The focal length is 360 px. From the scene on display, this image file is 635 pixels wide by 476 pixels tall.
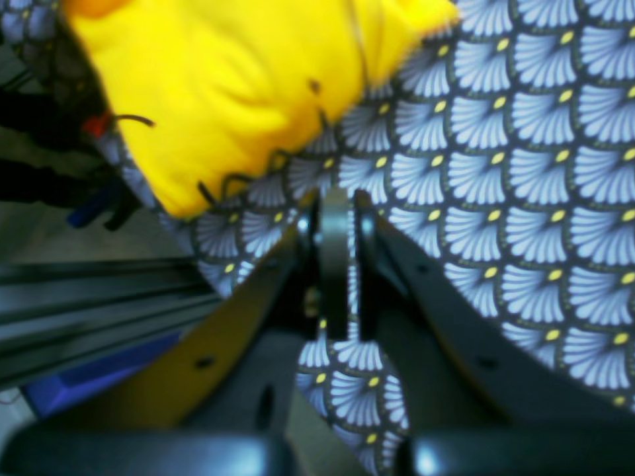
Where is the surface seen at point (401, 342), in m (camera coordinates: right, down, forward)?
(0.019, 0.024, 0.082)

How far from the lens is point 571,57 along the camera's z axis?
15.7 centimetres

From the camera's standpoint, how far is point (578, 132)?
156mm

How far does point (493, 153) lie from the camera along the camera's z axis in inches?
6.59

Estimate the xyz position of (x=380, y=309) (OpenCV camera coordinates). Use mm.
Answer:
(16, 18, 90)

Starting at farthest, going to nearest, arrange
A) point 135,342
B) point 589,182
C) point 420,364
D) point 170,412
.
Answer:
point 135,342
point 589,182
point 420,364
point 170,412

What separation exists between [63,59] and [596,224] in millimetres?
320

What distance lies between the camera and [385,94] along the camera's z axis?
0.184 meters

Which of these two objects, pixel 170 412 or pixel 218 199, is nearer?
pixel 170 412

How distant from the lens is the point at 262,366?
0.069 metres

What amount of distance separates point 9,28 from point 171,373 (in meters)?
0.316

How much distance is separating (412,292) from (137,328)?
31.1 cm

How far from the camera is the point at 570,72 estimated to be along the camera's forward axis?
6.20 inches

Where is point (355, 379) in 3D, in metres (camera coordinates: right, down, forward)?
(0.020, 0.072, 0.183)

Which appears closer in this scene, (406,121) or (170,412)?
(170,412)

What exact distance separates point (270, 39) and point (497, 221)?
0.130 m

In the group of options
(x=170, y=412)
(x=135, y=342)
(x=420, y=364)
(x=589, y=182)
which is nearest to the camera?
(x=170, y=412)

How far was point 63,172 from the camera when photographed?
3.630ft

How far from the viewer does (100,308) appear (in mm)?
281

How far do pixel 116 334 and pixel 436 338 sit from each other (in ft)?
1.006

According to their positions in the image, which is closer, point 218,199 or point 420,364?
point 420,364

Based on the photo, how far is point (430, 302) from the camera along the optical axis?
7.0 centimetres

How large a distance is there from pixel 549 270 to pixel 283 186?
13.9 cm
